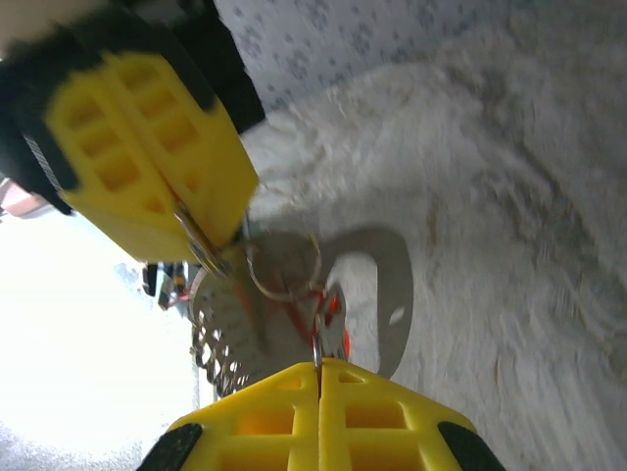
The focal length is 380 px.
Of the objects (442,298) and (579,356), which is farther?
(442,298)

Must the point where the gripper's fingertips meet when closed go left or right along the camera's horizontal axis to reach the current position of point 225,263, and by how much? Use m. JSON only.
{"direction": "left", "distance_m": 0.026}

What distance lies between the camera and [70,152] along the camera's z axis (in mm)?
104

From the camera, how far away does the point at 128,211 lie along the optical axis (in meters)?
0.10

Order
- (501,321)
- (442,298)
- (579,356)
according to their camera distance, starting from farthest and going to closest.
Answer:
(442,298) > (501,321) > (579,356)

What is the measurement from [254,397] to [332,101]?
0.59 m

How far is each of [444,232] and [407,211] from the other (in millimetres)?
49

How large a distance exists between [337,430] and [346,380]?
0.066 ft

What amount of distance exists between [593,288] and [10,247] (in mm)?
798

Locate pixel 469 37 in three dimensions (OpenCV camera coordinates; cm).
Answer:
(24.5, -31.3, 60.0)

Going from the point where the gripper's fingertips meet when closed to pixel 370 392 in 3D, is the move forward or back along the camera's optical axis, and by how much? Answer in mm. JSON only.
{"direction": "back", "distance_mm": 19}

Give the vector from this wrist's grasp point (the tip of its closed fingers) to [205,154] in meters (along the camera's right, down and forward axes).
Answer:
(-0.031, -0.058, 0.011)

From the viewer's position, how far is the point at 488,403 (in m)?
0.28

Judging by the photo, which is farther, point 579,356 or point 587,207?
point 587,207

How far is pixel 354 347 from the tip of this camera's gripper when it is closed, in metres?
0.26

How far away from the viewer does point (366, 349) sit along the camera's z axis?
337 millimetres

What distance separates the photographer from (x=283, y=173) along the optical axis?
0.53 metres

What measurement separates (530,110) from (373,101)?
0.692ft

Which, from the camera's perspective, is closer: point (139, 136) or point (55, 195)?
point (139, 136)

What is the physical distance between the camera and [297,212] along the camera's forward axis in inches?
18.58

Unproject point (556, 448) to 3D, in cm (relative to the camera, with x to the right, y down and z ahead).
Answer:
(16.2, 14.2, 25.3)

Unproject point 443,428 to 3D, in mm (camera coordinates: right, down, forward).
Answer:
(21, 31, 62)

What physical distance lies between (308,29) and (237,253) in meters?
0.61

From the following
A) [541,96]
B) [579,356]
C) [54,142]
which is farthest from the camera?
[541,96]

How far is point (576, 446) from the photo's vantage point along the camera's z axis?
0.25 meters

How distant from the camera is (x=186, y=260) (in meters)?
0.11

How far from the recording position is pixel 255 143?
23.58 inches
